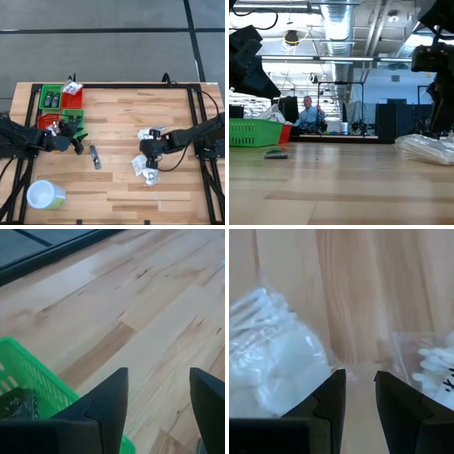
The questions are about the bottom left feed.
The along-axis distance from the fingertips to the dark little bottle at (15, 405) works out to 0.063 m.
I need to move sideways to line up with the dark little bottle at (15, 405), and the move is 0.127 m to the left.
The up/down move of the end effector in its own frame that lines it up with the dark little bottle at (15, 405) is 0.068 m down.
